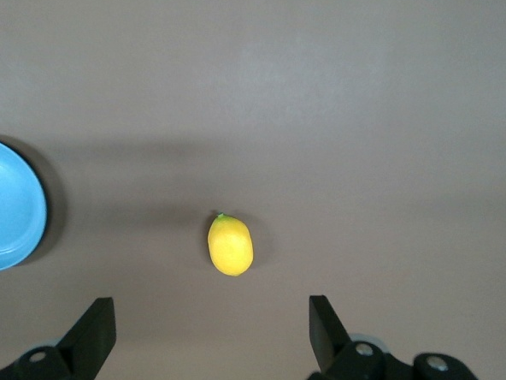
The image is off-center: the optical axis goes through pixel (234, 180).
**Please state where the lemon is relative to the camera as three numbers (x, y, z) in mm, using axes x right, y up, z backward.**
[-7, -78, -439]

